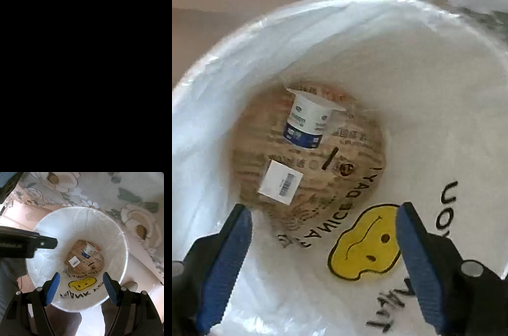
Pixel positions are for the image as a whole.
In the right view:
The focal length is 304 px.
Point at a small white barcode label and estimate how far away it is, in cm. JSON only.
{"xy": [280, 181], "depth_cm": 37.2}
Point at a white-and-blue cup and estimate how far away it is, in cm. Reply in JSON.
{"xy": [308, 121], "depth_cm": 38.7}
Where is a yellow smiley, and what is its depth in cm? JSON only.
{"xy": [365, 245], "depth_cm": 30.6}
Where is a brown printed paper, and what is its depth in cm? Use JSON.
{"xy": [358, 153], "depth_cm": 41.4}
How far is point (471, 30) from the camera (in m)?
0.155
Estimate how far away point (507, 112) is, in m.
0.187
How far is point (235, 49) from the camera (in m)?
0.146
